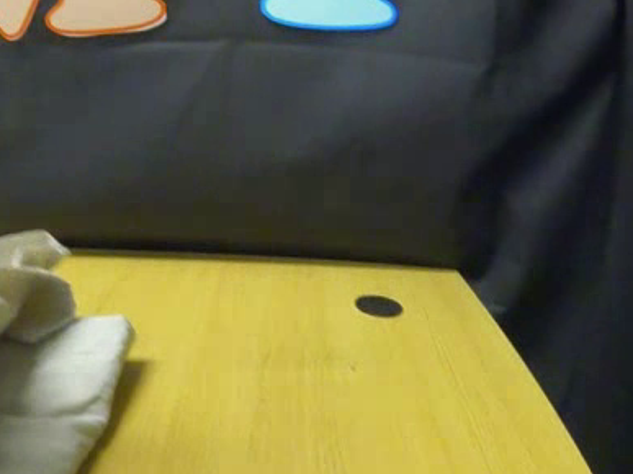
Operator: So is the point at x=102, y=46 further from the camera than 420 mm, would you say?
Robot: yes
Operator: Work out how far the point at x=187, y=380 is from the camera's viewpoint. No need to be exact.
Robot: about 409 mm
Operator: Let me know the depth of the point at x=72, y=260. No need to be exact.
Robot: about 652 mm
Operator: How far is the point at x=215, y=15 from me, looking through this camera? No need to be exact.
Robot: about 570 mm
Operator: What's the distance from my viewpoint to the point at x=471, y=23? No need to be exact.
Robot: about 623 mm
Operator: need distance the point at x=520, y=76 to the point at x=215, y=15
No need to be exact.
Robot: about 404 mm
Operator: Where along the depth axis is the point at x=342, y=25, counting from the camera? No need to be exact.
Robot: about 594 mm
